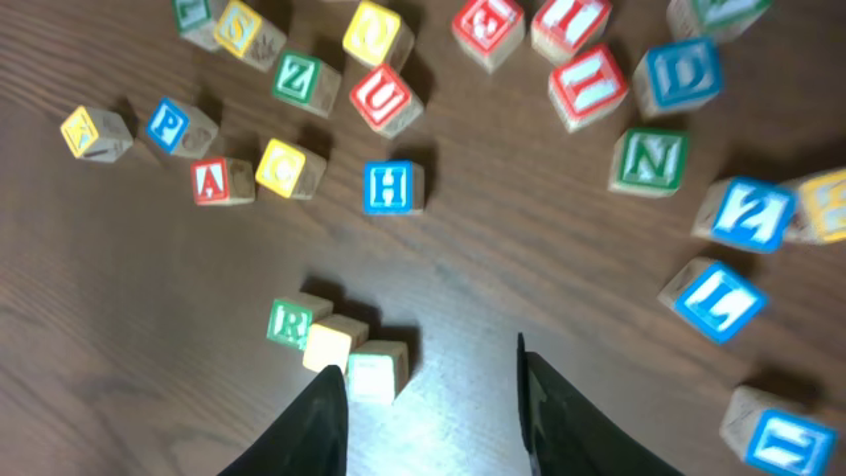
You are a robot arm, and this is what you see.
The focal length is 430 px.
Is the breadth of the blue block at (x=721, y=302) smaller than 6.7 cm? yes
